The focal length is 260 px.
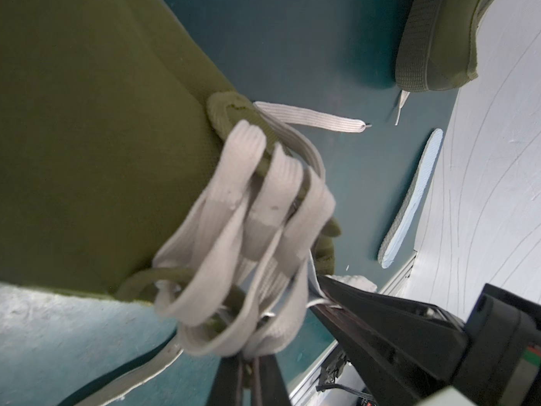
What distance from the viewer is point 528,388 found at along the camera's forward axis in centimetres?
12.1

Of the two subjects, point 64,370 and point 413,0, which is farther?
point 413,0

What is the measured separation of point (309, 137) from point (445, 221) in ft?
1.782

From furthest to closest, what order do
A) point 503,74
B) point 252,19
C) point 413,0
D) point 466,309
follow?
point 466,309, point 503,74, point 413,0, point 252,19

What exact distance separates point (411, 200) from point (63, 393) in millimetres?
475

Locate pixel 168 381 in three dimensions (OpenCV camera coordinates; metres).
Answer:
(-0.077, 0.124, 0.190)

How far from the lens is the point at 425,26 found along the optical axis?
0.239 m

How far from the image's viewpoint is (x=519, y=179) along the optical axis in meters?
0.517

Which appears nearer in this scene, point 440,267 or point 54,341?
point 54,341

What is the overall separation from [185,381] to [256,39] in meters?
0.237

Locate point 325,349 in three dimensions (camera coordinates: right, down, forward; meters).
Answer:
(0.084, 0.216, 0.427)

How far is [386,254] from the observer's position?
0.456m

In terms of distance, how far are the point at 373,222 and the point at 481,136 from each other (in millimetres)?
320

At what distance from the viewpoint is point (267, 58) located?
0.525 ft

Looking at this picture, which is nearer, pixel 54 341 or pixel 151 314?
pixel 54 341

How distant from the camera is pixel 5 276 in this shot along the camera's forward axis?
0.094m

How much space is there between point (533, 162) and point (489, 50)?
19.8 cm

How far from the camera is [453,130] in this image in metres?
0.553

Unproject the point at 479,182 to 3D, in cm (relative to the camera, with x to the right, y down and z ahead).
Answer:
(41.1, -3.9, 55.6)

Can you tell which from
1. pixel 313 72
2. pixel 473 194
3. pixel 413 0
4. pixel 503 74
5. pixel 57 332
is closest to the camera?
pixel 57 332

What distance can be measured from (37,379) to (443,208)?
0.702 metres

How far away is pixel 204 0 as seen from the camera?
0.122 m

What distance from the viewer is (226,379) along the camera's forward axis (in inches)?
2.79
